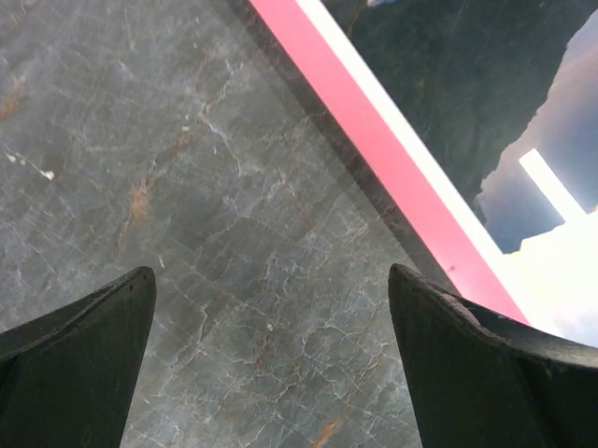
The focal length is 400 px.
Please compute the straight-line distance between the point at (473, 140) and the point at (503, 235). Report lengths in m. 0.055m
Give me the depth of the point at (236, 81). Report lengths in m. 0.236m
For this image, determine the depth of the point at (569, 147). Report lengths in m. 0.218m
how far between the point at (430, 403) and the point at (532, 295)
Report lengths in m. 0.146m
